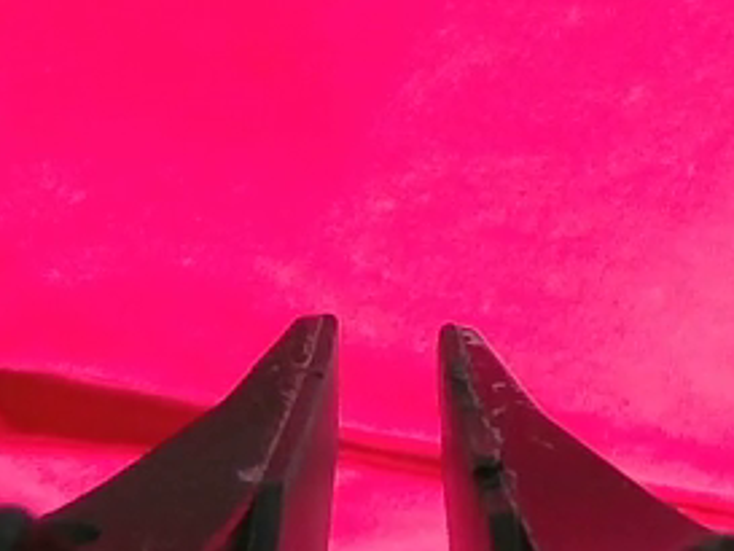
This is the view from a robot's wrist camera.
Which one is farther, camera-wise: the spot at column 412, row 154 or the spot at column 646, row 501? Reply in plain English.

Depth comparison of the spot at column 412, row 154 and the spot at column 646, row 501: the farther is the spot at column 412, row 154.

Camera distance of the spot at column 388, row 216? Round it. Reply in plain English.

Seen from the camera, the spot at column 388, row 216 lies at a depth of 20 cm.

Would the spot at column 565, row 135 be farther from the viewpoint than the spot at column 159, row 28?

yes

Checking: how far is the spot at column 79, row 197 from the spot at column 412, row 154? Round it. Reply in plain English.

The segment joining the spot at column 79, row 197 and the spot at column 412, row 154 has a length of 6 cm.

Give me the range from the camera to the spot at column 224, row 65. Round it. Reply in plain English.

The camera sees the spot at column 224, row 65 at a depth of 18 cm.

If I'm looking through this camera, how far away is the spot at column 79, row 197? Round it. Reply in plain English.

The distance from the camera to the spot at column 79, row 197 is 18 cm.

